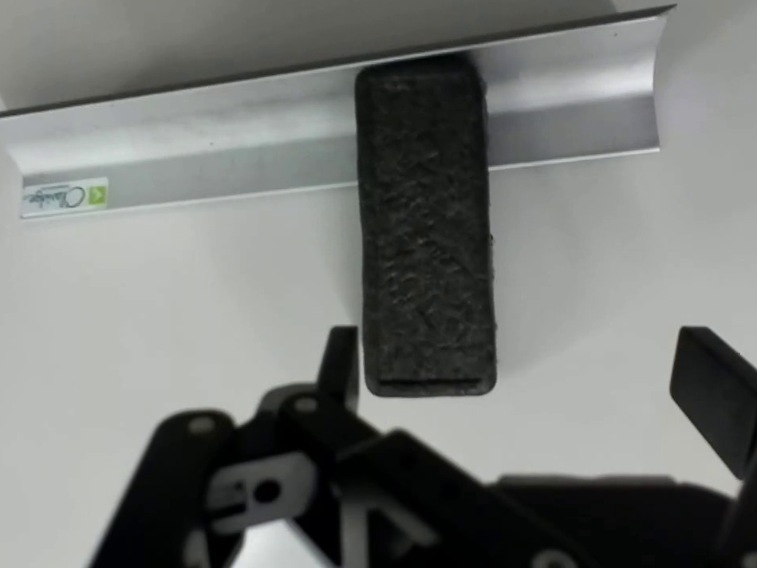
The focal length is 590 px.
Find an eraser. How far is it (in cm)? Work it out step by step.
Pixel: (427, 234)
Edge pixels: (419, 59), (432, 396)
Size in pixels = √((432 - 419)² + (396 - 59)²) = 337 px
Real size ≈ 12.7 cm
Distance = focal length · real size / size in pixels = 590 · 12.7 / 337 = 22.2 cm
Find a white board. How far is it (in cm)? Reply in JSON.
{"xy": [207, 312], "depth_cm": 28.3}
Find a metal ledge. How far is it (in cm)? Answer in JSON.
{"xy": [207, 154], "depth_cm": 28.5}
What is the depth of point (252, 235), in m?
0.281
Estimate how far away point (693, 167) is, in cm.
24.0
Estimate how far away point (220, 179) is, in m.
0.283
